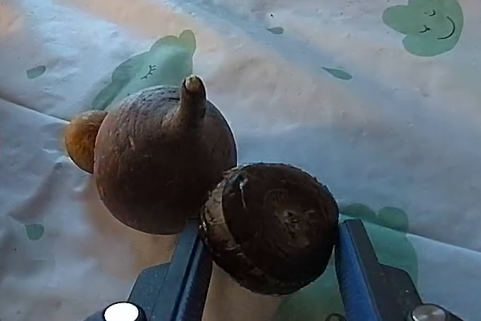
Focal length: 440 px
Quick one: depth of the dark brown fruit at (271, 219) in cm? Roughly is fine. Answer in JSON.
Answer: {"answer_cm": 10}
Does the dark brown fruit at (271, 219) fit in 2 centimetres of space side to side? Answer in JSON.
Answer: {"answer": false}
